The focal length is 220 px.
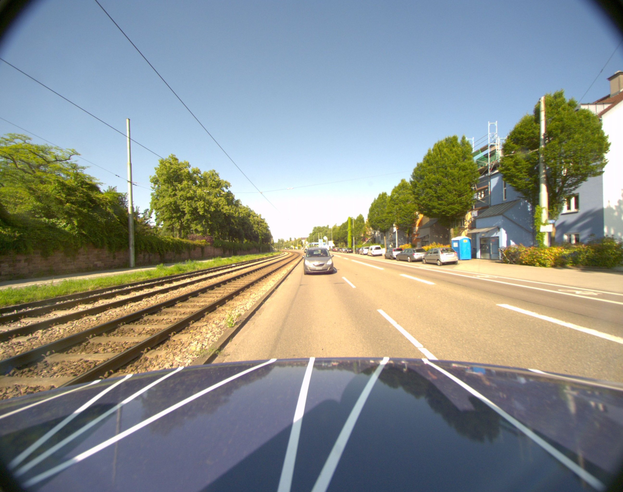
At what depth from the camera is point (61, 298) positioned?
7.15m

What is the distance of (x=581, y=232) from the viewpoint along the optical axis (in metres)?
14.9

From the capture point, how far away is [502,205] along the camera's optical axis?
19703 mm

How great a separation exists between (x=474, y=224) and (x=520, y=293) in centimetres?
2123

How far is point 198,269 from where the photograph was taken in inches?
638

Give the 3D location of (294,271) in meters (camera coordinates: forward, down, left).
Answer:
(15.87, 1.68, 1.35)

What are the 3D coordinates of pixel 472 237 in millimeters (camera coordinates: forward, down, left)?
(25147, -1196, -18320)

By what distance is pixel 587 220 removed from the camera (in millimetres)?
14488

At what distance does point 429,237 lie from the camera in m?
29.4

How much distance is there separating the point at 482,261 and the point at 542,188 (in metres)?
7.58

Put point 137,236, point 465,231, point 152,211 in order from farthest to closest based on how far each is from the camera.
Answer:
point 152,211 → point 465,231 → point 137,236

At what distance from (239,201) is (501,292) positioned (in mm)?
58157

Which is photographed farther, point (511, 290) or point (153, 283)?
point (153, 283)

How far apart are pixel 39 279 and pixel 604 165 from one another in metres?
31.3

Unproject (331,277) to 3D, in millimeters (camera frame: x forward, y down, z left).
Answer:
(12295, 1609, -1029)

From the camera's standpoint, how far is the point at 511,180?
15.5 m

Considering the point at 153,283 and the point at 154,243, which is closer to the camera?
the point at 153,283

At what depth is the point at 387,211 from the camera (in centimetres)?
3660

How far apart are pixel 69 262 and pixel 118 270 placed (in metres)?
3.33

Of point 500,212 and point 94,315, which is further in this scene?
point 500,212

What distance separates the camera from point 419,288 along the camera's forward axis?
27.2 ft

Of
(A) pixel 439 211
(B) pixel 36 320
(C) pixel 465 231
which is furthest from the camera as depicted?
(C) pixel 465 231

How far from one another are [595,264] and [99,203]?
32.1 meters
